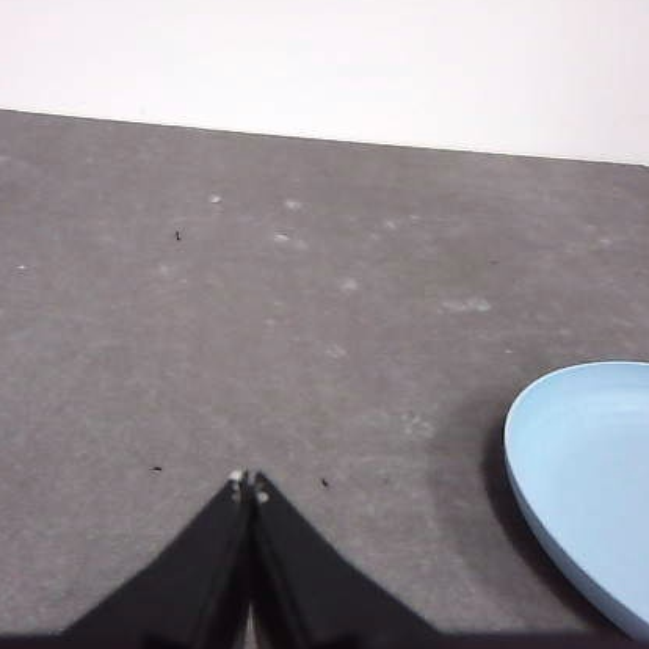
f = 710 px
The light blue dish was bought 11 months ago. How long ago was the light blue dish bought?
11 months ago

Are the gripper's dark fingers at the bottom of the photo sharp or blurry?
Blurry

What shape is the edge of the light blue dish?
Curved and rounded

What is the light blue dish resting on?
The light blue dish is resting on a grey-brown surface.

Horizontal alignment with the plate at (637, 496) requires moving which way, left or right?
right

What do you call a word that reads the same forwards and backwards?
A palindrome

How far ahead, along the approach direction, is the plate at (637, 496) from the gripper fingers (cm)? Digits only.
16.4

